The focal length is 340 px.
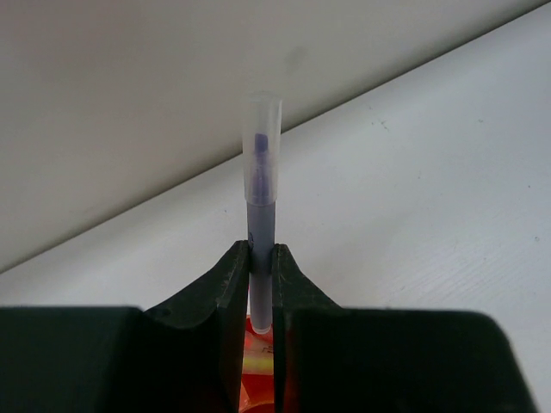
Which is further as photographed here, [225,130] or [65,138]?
[225,130]

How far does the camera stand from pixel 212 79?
248mm

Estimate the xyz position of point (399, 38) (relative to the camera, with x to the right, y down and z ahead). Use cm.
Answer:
(12.6, -17.1, 32.8)

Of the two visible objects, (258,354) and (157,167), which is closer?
(258,354)

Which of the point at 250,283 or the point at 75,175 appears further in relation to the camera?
the point at 75,175

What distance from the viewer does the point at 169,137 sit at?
0.276 m

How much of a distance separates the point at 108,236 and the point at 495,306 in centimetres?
35.8

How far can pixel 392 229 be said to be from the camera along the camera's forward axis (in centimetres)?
31.5

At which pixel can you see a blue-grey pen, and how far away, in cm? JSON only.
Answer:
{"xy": [260, 202], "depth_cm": 13.1}

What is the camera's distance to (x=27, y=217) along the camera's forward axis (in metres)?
0.268

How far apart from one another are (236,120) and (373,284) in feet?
0.627

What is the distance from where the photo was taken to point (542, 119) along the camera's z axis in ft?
1.148

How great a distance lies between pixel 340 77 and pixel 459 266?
21.0 centimetres

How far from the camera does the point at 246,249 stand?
0.136 metres

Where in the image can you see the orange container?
(259, 366)

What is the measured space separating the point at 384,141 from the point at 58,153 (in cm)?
29.2

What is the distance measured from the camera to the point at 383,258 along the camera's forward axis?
306 mm

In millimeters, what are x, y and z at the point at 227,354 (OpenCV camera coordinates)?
(-11, 35, 82)

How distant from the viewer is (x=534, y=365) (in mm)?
268
